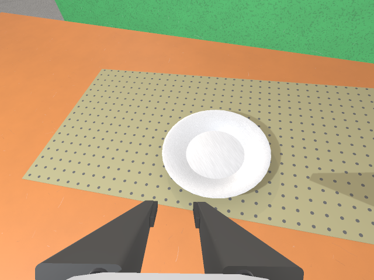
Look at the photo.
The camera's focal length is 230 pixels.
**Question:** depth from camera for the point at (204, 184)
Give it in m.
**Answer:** 0.281 m.

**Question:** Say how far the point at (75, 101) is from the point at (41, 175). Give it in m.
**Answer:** 0.154 m.

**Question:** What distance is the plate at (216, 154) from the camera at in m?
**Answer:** 0.316 m.

